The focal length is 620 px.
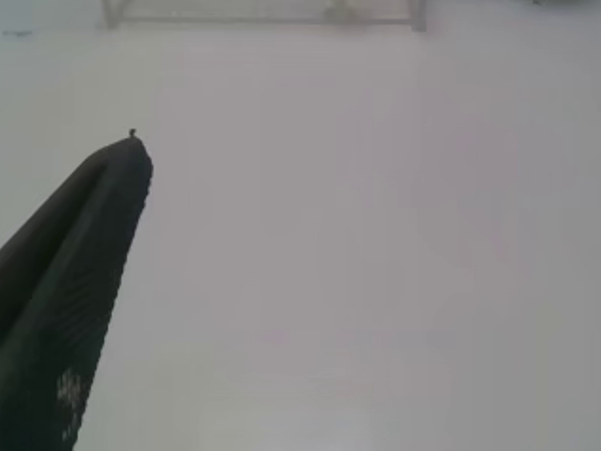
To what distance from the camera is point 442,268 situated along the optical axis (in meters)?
0.29

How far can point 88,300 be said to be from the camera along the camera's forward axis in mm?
95

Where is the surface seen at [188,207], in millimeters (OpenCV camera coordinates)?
(-57, -10, 321)

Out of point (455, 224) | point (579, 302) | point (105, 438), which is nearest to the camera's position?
point (105, 438)

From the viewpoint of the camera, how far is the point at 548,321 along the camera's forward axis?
0.27 meters

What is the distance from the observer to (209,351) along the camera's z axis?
0.854ft

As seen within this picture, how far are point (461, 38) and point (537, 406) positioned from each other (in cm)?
28.6

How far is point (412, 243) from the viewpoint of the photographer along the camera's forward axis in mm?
298

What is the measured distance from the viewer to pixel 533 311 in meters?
0.27

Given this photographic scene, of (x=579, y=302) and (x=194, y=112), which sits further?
(x=194, y=112)

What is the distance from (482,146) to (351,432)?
189 mm

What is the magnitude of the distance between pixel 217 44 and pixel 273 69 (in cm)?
5.4

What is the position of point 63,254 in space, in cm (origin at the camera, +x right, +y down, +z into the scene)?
(-3.4, 0.4, 9.0)

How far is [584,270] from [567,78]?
170 millimetres

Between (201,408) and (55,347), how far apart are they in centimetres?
16.8

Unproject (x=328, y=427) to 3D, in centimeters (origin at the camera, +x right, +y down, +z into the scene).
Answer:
(1.1, 7.6, 23.6)

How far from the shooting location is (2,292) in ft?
0.27

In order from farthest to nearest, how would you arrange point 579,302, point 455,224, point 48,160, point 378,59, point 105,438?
1. point 378,59
2. point 48,160
3. point 455,224
4. point 579,302
5. point 105,438

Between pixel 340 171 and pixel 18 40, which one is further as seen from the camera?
pixel 18 40

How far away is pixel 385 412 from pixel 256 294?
7.8 cm

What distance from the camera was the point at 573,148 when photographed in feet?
1.14

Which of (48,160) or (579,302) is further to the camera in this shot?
(48,160)

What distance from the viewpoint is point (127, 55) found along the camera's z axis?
1.405 feet
